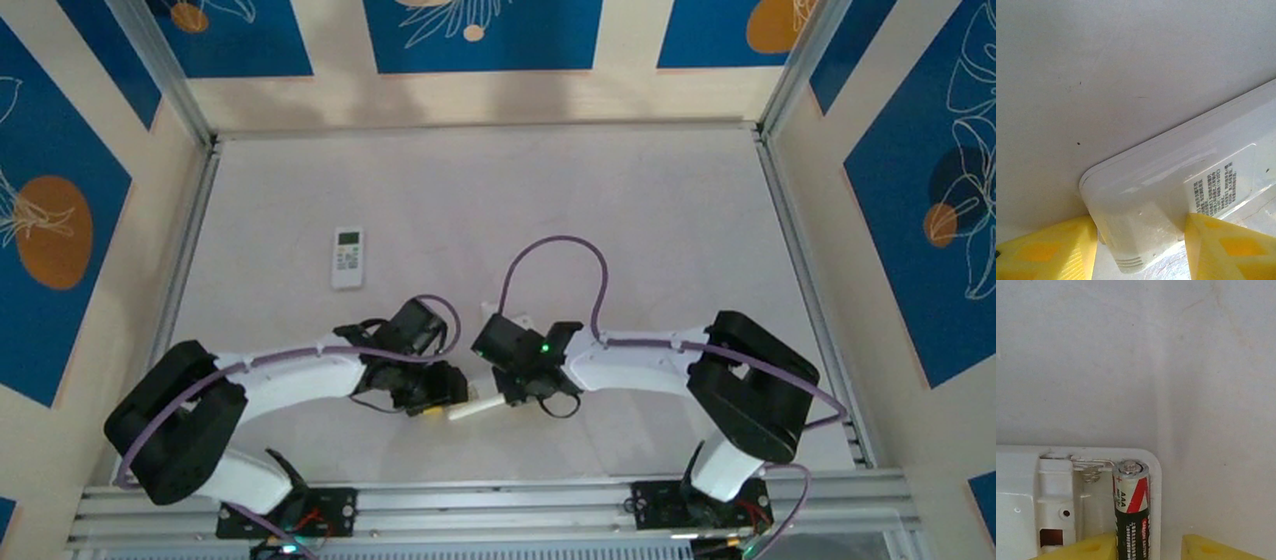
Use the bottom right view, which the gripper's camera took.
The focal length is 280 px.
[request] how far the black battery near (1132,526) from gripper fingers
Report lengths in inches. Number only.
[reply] 0.6
